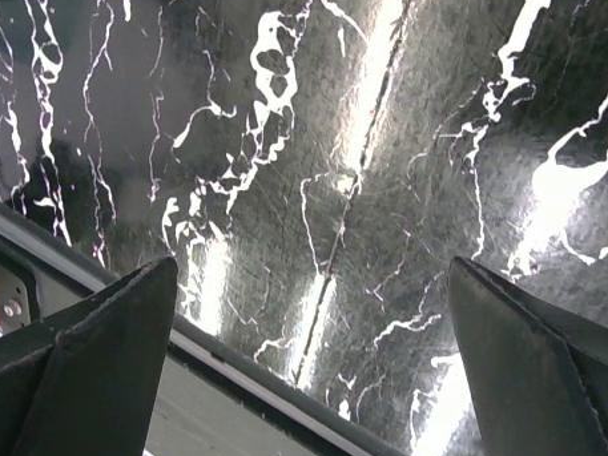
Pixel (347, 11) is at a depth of 201 mm.
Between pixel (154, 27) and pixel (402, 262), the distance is 166 mm.
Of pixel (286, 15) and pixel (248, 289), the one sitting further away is pixel (248, 289).
